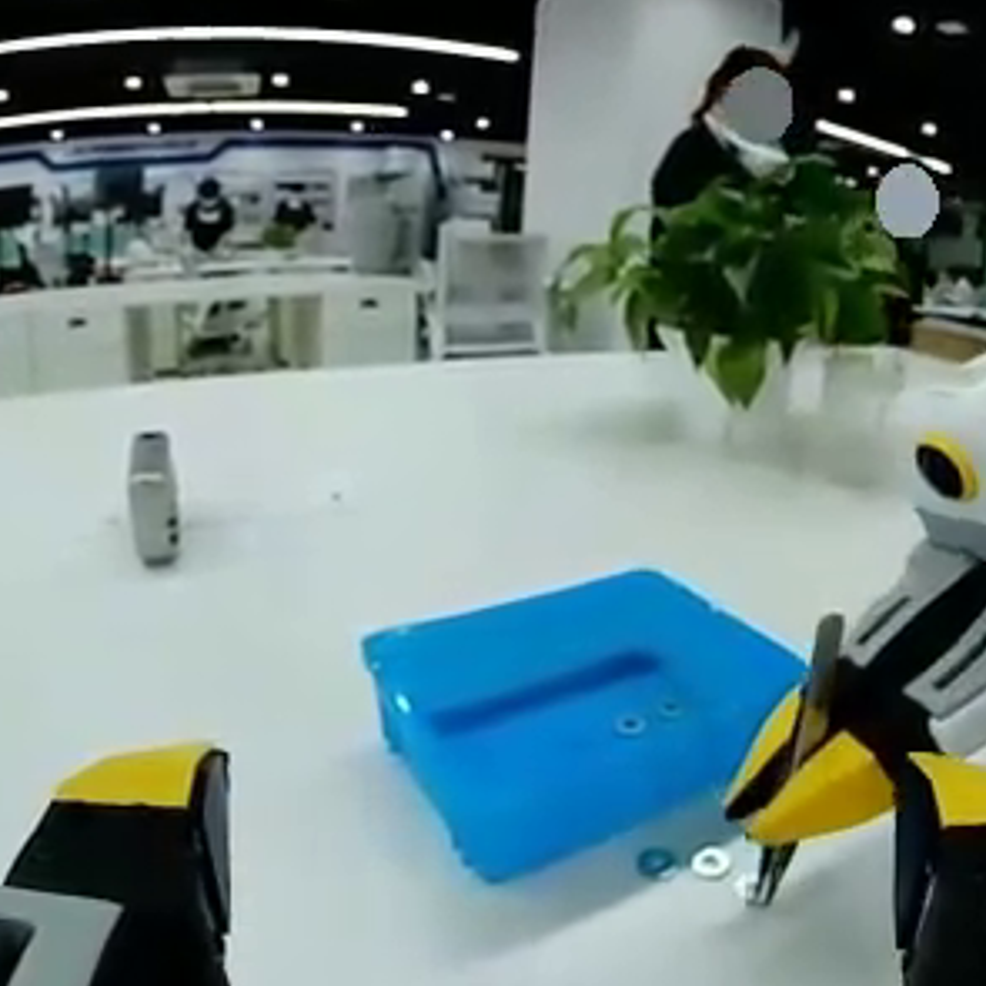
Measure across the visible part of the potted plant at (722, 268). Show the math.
Physical size ≈ 21.3 cm
Edges: (692, 205), (777, 383)
Apparent size = √((777 - 692)² + (383 - 205)²) = 197 px
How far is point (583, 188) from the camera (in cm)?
332.2
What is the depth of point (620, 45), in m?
2.995
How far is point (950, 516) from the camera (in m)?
0.222
